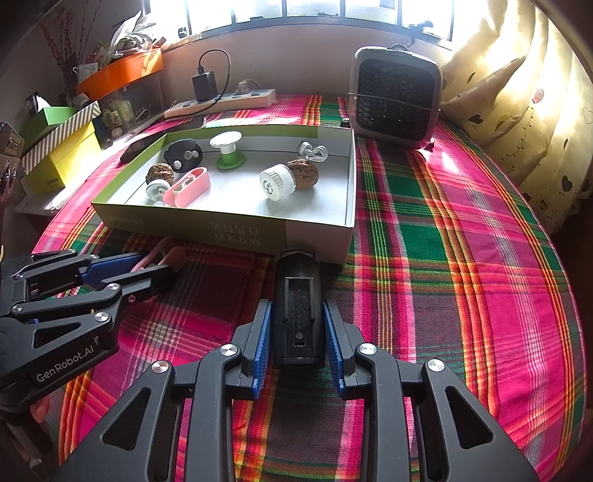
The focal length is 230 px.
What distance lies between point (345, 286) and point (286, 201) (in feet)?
0.293

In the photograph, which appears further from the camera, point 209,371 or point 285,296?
point 285,296

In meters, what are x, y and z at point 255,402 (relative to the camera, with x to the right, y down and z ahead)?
(-0.020, 0.079, 0.097)

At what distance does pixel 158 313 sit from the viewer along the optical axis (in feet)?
0.424

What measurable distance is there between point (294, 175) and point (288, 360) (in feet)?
0.463

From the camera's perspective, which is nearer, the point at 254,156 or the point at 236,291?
the point at 236,291

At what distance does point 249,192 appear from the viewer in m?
0.199

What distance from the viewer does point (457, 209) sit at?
185 mm

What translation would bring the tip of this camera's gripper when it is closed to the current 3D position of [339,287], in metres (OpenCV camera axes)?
(0.026, -0.012, 0.010)

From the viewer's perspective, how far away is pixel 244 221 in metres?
0.132

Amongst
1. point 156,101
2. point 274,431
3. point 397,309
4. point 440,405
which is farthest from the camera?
point 156,101

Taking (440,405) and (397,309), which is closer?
(440,405)

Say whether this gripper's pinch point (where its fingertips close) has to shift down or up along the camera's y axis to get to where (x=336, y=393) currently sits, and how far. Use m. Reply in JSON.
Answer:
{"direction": "down", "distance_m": 0.038}

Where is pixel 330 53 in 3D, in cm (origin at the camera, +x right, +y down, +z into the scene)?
(8.5, -46.6, 39.3)

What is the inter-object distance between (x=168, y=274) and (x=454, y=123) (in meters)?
0.621

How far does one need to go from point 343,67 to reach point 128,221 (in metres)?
0.551

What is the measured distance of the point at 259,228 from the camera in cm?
13.4

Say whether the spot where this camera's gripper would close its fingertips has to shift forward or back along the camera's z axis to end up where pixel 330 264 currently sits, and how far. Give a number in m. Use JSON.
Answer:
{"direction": "forward", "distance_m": 0.021}

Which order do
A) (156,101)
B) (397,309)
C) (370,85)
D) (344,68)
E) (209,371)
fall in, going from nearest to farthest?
1. (209,371)
2. (397,309)
3. (370,85)
4. (344,68)
5. (156,101)

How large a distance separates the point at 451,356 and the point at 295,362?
0.316 feet

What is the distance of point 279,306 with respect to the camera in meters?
0.110

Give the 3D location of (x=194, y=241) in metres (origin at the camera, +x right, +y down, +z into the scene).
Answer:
(-0.076, -0.005, 0.161)

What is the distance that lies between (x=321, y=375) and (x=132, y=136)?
2.054ft

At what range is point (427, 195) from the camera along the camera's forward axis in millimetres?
198

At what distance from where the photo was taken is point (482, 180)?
0.224 m

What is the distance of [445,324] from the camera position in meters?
0.117

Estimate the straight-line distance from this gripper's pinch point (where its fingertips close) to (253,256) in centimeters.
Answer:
5.1
